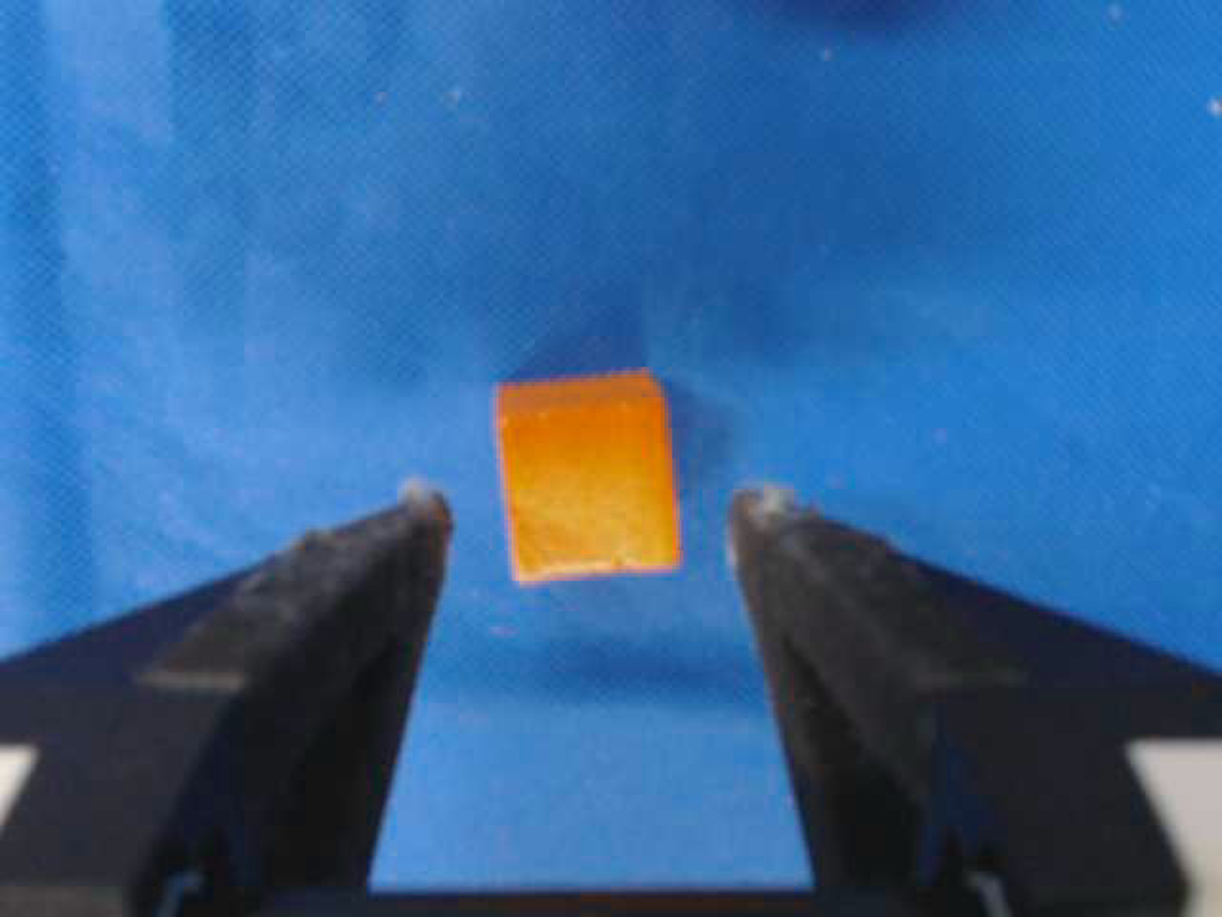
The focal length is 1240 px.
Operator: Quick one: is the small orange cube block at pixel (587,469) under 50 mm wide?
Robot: Yes
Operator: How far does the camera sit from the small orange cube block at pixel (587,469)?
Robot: 18.0 cm
